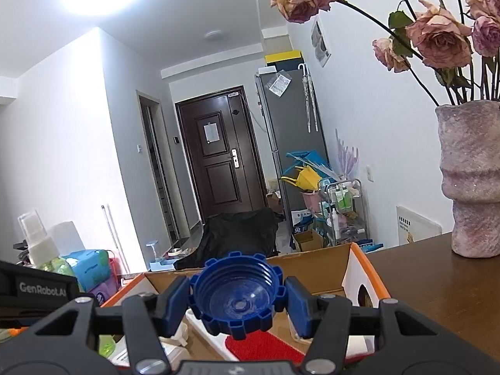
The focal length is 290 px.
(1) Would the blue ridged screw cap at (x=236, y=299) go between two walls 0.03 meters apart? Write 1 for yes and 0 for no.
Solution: 0
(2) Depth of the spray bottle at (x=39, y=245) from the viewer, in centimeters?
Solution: 17.3
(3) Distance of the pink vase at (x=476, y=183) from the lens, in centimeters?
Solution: 30.5
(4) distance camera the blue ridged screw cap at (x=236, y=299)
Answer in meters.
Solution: 0.142
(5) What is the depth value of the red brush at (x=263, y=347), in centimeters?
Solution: 26.0
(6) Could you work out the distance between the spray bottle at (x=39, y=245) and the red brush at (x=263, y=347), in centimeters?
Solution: 21.9
